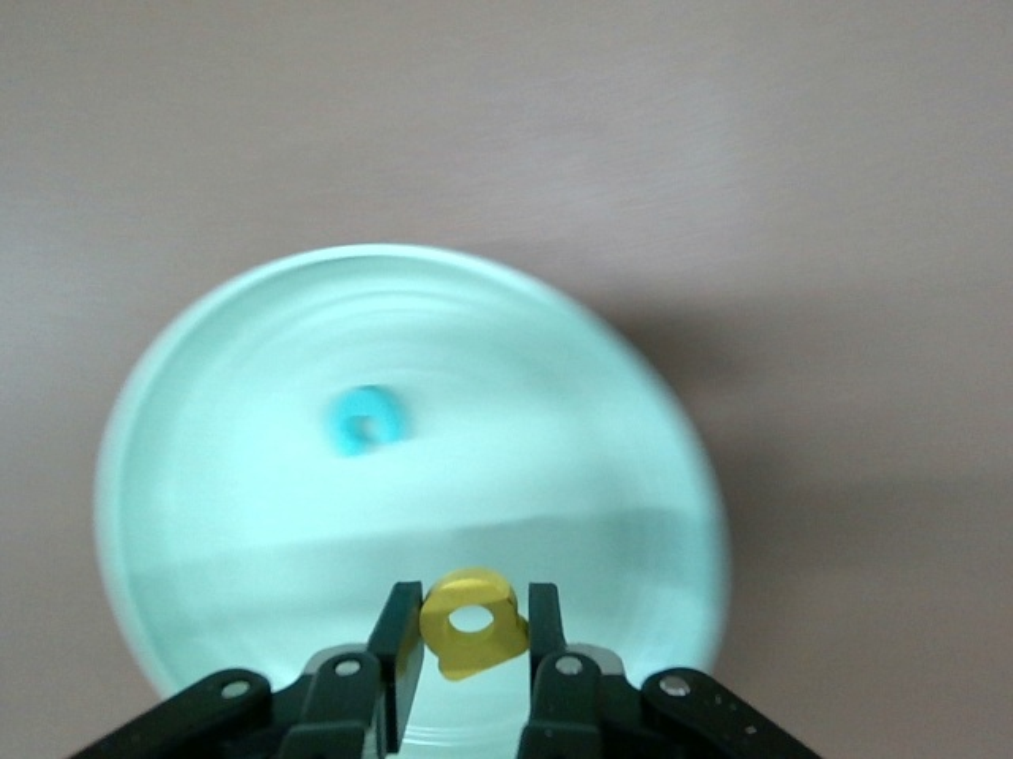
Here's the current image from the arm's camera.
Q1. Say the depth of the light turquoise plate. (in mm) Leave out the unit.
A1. 205

